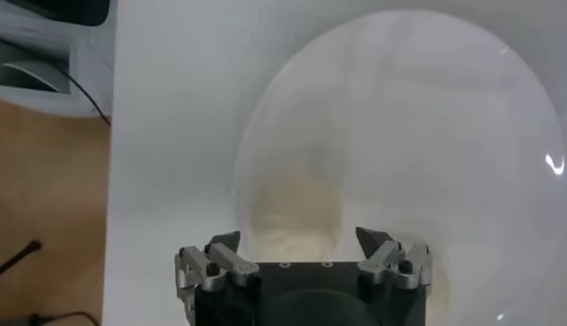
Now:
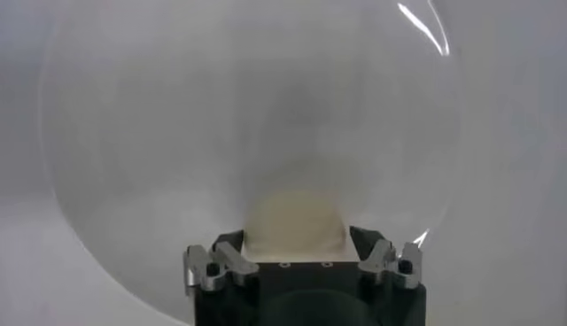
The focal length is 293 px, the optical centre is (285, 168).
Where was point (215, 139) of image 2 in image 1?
[351, 196]
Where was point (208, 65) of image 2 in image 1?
[356, 136]
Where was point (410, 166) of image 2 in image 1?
[507, 239]
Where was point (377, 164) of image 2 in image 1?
[479, 233]
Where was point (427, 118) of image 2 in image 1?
[530, 199]
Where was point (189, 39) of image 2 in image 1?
[345, 115]
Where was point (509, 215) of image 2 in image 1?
out of view
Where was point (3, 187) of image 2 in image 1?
[189, 212]
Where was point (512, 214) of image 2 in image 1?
out of view
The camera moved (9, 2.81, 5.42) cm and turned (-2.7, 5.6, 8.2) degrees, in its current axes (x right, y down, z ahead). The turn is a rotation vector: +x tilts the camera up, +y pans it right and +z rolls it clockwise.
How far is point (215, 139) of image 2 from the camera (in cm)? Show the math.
In image 1: (351, 196)
Lens distortion: small
With the camera's turn undone = (351, 196) rotated by (2.7, -5.6, -8.2) degrees = (324, 174)
Parallax in x = 324 - 215 = 109 px
Pixels from centre = 324 - 285 = 39 px
Depth = (focal length * move right - pixels from centre * move ahead) / parallax = (293 * 9 - 39 * 5.42) / 109 = (2637 - 211.38) / 109 = 2425.62 / 109 = 22.3 cm
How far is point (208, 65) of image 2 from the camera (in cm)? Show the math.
In image 1: (356, 136)
Lens distortion: small
With the camera's turn undone = (356, 136) rotated by (2.7, -5.6, -8.2) degrees = (321, 115)
Parallax in x = 321 - 208 = 113 px
Pixels from centre = 321 - 285 = 36 px
Depth = (focal length * move right - pixels from centre * move ahead) / parallax = (293 * 9 - 36 * 5.42) / 113 = (2637 - 195.12) / 113 = 2441.88 / 113 = 21.6 cm
